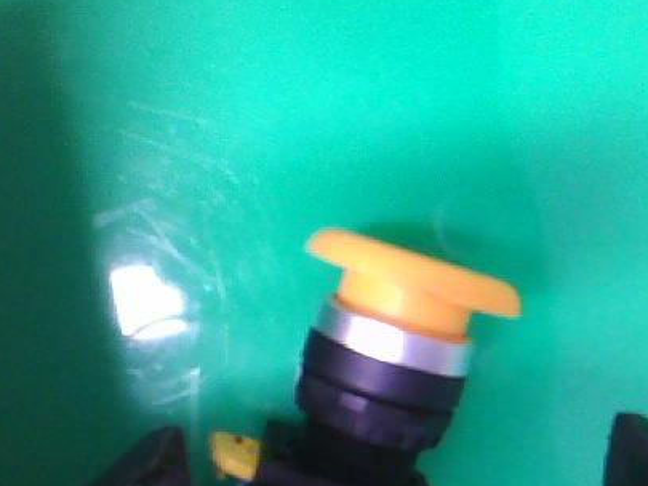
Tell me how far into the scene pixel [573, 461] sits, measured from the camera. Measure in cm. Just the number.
14.9
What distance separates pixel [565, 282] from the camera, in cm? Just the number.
15.1
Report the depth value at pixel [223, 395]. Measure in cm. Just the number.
14.3
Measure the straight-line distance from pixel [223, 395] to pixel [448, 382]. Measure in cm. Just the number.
4.3
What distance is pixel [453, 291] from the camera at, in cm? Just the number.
12.2
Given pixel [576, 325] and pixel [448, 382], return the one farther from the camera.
pixel [576, 325]
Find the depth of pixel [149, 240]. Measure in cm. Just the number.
14.4
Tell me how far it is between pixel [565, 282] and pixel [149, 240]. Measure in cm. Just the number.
7.9
